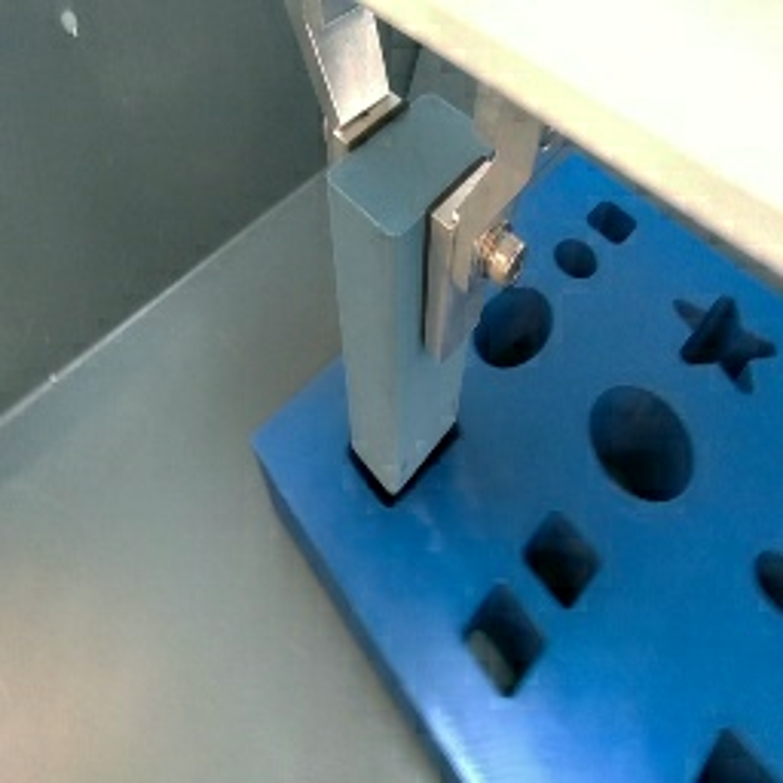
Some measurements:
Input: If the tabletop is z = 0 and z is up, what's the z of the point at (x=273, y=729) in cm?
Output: About 0.0 cm
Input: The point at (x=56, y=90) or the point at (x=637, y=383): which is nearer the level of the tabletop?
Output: The point at (x=637, y=383)
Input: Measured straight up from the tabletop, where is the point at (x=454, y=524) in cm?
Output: About 4.9 cm
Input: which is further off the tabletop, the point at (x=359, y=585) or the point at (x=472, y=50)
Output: The point at (x=472, y=50)
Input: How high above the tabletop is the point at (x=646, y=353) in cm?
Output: About 4.9 cm
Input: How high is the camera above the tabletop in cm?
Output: About 22.2 cm
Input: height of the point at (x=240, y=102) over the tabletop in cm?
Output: About 5.8 cm
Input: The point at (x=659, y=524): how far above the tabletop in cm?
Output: About 4.9 cm
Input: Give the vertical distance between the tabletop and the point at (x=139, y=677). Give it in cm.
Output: About 0.0 cm
